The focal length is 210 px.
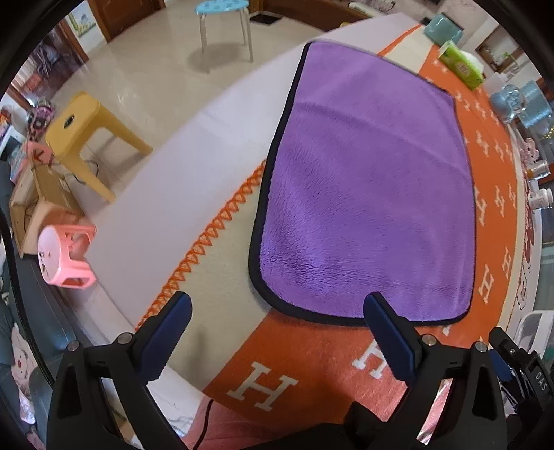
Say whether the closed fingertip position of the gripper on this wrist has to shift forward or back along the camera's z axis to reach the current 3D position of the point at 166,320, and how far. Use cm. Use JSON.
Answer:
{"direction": "back", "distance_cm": 5.0}

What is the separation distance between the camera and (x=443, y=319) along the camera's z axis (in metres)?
0.160

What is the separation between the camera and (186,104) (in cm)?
100.8

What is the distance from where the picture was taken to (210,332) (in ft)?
0.469

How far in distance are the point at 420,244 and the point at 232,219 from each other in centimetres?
17.0

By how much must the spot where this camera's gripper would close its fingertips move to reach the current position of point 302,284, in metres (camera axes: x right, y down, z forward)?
(0.020, 0.001, 0.021)

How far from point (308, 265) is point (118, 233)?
0.161 meters

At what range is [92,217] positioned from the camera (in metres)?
0.806

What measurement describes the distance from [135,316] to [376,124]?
28.8cm

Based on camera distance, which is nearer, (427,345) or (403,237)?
(427,345)

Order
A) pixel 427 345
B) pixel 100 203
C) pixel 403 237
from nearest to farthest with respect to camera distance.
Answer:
pixel 427 345
pixel 403 237
pixel 100 203

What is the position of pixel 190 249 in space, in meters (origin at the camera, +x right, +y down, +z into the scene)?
(-0.064, 0.012, 0.152)

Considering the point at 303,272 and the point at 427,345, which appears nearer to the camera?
the point at 427,345

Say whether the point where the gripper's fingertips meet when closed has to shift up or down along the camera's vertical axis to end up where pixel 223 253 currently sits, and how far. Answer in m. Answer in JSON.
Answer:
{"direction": "up", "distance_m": 0.021}

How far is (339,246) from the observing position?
15.8 centimetres

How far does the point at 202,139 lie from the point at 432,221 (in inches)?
9.25

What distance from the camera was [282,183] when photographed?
161 millimetres

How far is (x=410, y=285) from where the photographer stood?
16.1cm

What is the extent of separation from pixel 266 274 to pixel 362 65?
285mm

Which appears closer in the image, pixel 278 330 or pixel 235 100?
pixel 278 330

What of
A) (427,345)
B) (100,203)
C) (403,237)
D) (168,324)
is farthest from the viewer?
(100,203)

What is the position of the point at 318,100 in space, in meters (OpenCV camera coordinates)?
(0.042, -0.132, 0.178)

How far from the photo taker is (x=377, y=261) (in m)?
0.160

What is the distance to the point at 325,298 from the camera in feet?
0.497

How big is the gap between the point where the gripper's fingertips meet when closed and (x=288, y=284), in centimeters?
2.2

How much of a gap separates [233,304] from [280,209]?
0.078m

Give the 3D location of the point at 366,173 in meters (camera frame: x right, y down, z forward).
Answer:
(0.080, -0.053, 0.171)
